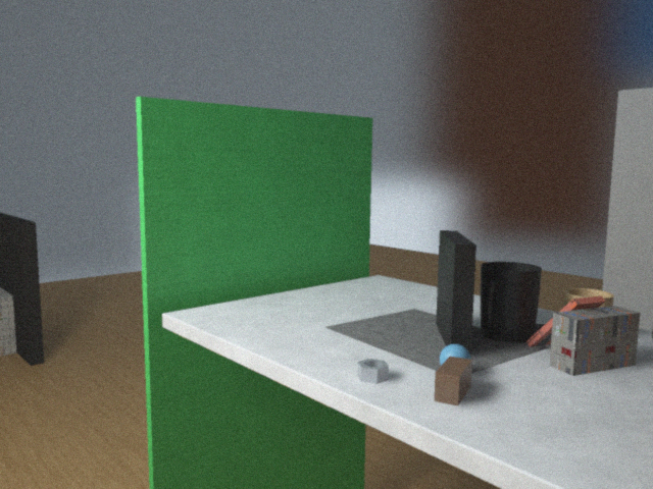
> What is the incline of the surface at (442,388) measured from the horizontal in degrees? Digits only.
90
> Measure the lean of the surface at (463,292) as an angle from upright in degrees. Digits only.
0
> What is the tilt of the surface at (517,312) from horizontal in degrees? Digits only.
87
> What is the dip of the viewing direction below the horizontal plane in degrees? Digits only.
8
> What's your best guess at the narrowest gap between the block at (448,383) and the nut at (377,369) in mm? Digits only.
75
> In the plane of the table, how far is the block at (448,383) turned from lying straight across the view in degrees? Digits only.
63
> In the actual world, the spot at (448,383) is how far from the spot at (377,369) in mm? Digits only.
103
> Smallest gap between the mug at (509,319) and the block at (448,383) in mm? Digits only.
189
